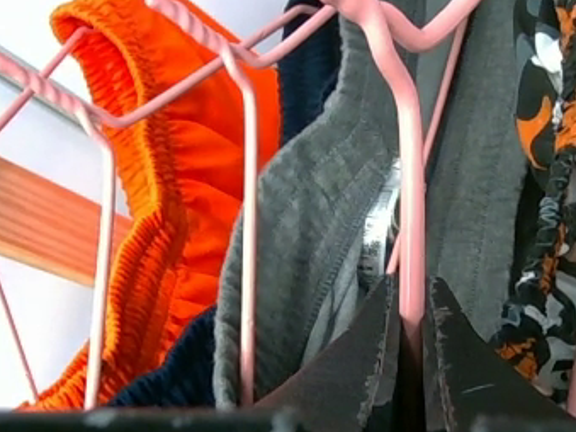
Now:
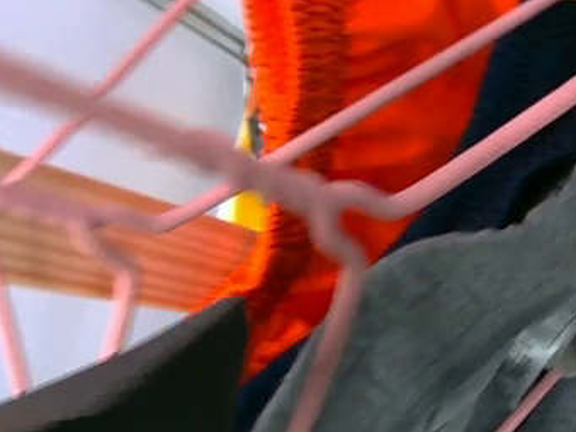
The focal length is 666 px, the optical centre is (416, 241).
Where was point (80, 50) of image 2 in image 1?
out of view
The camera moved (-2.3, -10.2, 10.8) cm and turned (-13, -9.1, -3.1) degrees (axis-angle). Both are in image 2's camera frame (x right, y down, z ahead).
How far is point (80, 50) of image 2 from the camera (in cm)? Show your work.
In image 1: out of view, so can't triangulate
Depth by eye ≈ 75.8 cm
